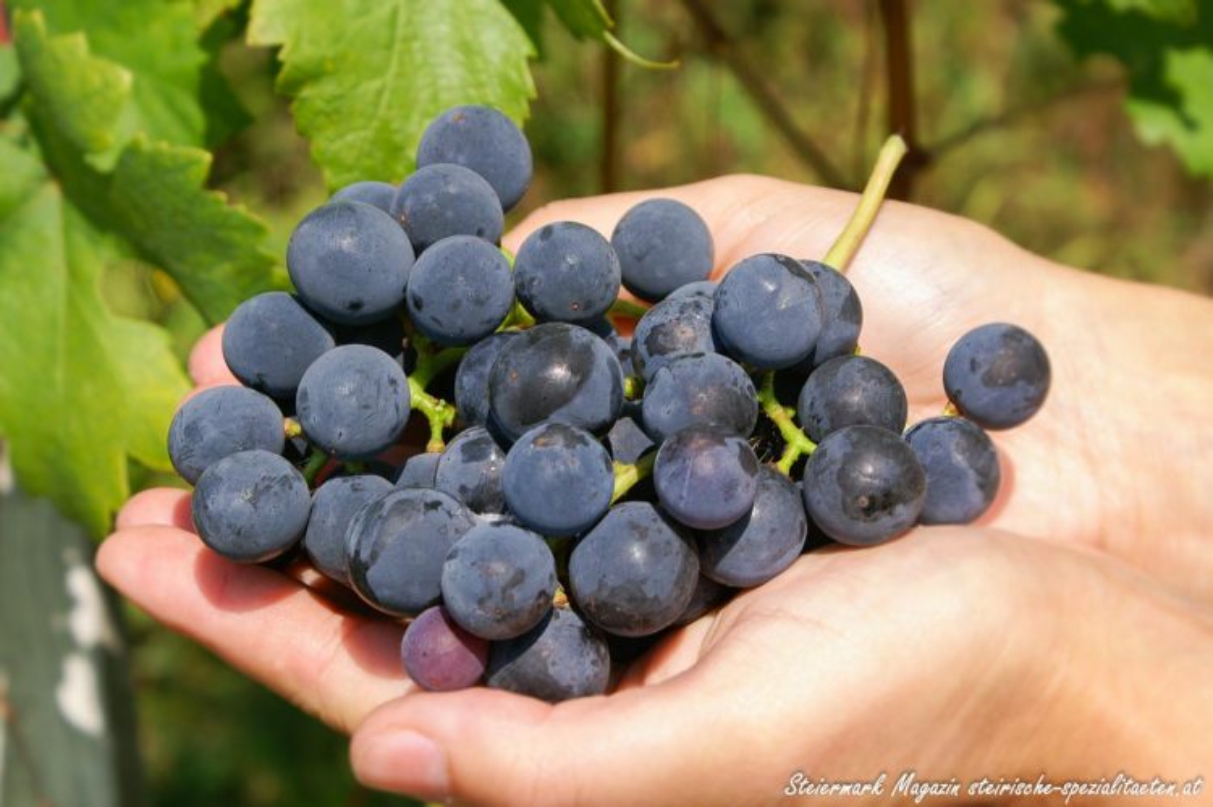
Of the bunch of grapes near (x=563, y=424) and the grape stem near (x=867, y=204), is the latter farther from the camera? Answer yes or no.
Yes

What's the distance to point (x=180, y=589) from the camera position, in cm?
About 27cm from the camera.

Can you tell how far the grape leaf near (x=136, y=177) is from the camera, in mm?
About 294mm from the camera.

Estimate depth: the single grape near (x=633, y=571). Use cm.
Maybe 25cm.

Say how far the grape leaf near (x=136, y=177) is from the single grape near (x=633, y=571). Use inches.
Roughly 4in in a straight line.

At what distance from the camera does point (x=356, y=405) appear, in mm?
I'd estimate 258mm.

